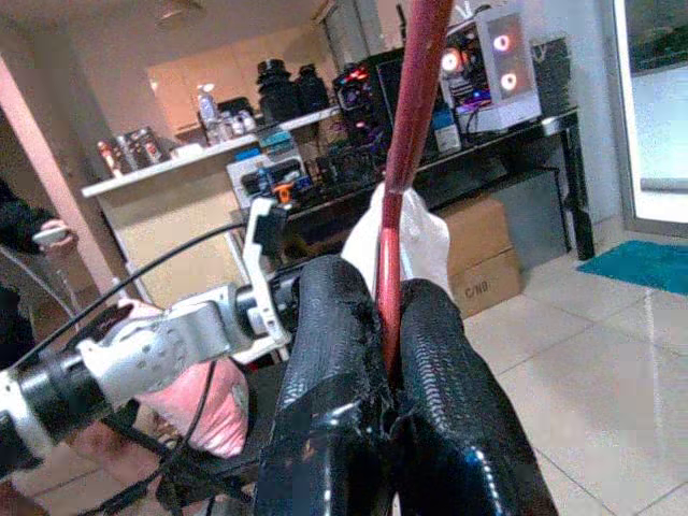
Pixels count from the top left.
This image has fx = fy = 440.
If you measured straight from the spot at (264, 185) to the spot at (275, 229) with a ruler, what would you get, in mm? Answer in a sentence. From the spot at (264, 185) to the spot at (275, 229) it is 1361 millimetres.
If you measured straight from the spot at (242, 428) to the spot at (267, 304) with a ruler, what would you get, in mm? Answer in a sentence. From the spot at (242, 428) to the spot at (267, 304) it is 667 millimetres.
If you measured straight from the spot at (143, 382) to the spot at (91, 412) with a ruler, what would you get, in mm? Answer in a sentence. From the spot at (143, 382) to the spot at (91, 412) it is 42 millimetres.
